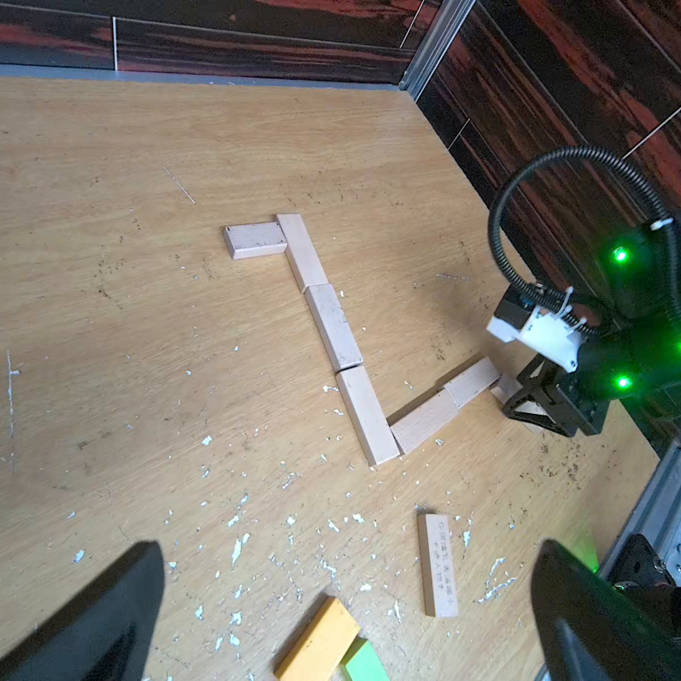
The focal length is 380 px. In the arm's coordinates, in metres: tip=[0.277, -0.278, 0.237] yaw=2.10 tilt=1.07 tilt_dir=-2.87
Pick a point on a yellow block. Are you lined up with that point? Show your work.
Yellow block: at (328, 637)
Spot straight below the gripper: (204, 580)
Offset right in the picture ≈ 0.090 m
Offset up in the picture ≈ -0.033 m
Picture right, in the arm's axes = (cos(yaw), sin(yaw)) = (cos(2.10), sin(2.10)) = (-0.505, 0.863)
Picture up, in the arm's axes = (-sin(yaw), cos(yaw)) = (-0.863, -0.505)
Move = offset right × picture right + offset up × picture up = 0.090 × (-0.505, 0.863) + (-0.033) × (-0.863, -0.505) = (-0.017, 0.094) m
Target = tip + move = (0.277, -0.278) + (-0.017, 0.094) = (0.260, -0.184) m
Distance to move = √((-0.017)² + 0.094²) = 0.096 m
Lined up (within 0.02 m)? 0.096 ≥ 0.02, so no
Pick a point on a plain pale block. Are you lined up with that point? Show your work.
Plain pale block: at (301, 253)
Spot straight below the gripper: (204, 580)
Offset right in the picture ≈ 0.049 m
Offset up in the picture ≈ 0.289 m
Picture right, in the arm's axes = (cos(yaw), sin(yaw)) = (cos(2.10), sin(2.10)) = (-0.505, 0.863)
Picture up, in the arm's axes = (-sin(yaw), cos(yaw)) = (-0.863, -0.505)
Move = offset right × picture right + offset up × picture up = 0.049 × (-0.505, 0.863) + 0.289 × (-0.863, -0.505) = (-0.274, -0.104) m
Target = tip + move = (0.277, -0.278) + (-0.274, -0.104) = (0.003, -0.382) m
Distance to move = √((-0.274)² + (-0.104)²) = 0.293 m
Lined up (within 0.02 m)? 0.293 ≥ 0.02, so no
